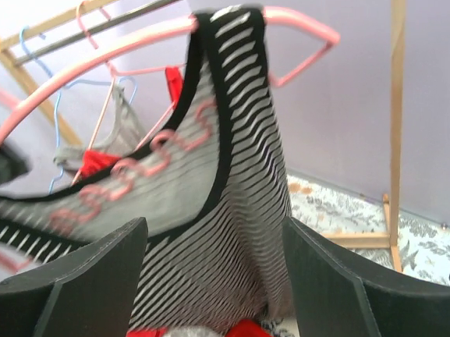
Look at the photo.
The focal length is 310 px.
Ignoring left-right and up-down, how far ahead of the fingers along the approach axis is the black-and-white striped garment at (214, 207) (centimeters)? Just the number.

9.6

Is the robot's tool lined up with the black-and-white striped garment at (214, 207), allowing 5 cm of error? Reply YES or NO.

NO

